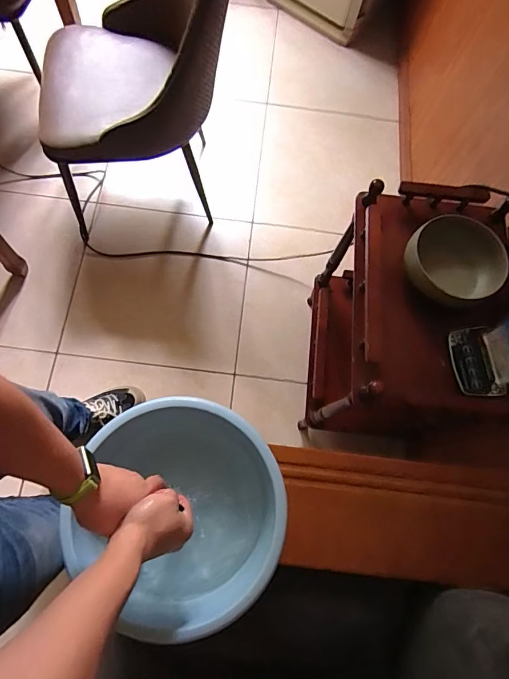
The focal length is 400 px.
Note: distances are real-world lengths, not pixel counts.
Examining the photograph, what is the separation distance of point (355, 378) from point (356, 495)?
0.209 meters

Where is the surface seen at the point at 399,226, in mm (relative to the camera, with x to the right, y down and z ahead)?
(310, -244, 878)

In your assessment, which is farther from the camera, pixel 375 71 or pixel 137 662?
pixel 375 71

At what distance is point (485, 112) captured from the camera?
1.067m

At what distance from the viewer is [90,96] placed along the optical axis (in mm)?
1061

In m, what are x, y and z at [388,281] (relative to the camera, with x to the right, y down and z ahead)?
(0.275, -0.119, 0.841)

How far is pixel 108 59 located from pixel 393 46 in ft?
3.887

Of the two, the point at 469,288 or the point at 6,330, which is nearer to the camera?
the point at 469,288

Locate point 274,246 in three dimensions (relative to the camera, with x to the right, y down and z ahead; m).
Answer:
(0.067, -0.329, 1.425)

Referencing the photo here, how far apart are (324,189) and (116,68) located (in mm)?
784

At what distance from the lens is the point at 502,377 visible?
741 millimetres

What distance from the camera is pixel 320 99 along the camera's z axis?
1726 mm

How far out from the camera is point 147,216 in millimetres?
1445

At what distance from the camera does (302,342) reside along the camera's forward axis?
52.54 inches

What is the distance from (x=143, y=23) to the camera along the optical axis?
3.520 ft

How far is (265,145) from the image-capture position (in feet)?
5.044

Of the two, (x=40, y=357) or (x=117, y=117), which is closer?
(x=117, y=117)

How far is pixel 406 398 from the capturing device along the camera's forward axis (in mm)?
724

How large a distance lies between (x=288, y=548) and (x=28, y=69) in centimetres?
197.7

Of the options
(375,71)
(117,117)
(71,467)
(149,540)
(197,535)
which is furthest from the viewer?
(375,71)

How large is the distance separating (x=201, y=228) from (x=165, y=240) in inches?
5.33

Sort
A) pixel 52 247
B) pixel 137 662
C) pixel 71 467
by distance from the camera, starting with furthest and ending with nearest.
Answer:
pixel 52 247, pixel 137 662, pixel 71 467

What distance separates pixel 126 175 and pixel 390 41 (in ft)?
3.922
